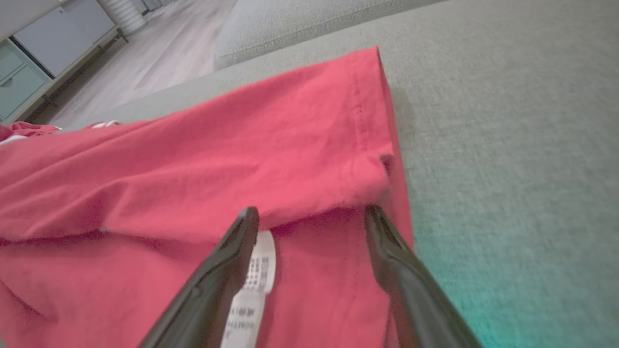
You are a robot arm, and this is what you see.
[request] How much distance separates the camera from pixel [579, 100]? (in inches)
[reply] 4.9
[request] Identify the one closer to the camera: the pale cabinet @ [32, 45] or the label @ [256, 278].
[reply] label
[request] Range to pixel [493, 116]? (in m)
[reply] 0.132
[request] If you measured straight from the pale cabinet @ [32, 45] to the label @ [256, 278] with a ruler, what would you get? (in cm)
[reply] 258.3
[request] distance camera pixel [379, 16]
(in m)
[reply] 0.399
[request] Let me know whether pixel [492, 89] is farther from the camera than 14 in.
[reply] nope
